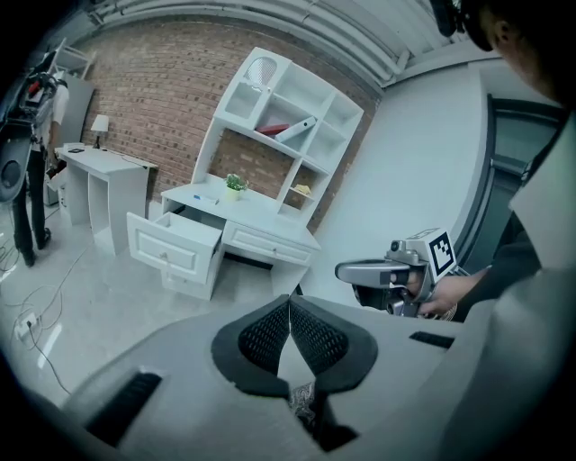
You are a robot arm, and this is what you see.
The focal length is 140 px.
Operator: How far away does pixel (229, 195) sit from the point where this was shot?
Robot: Approx. 0.941 m.
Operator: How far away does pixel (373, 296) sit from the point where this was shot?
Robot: Approx. 0.202 m.
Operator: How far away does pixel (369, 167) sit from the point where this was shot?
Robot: Approx. 1.102 m.
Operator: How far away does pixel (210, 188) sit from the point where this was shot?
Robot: Approx. 0.975 m.
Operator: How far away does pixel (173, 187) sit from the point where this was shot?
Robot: Approx. 1.101 m.
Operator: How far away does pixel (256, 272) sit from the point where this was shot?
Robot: Approx. 1.517 m.
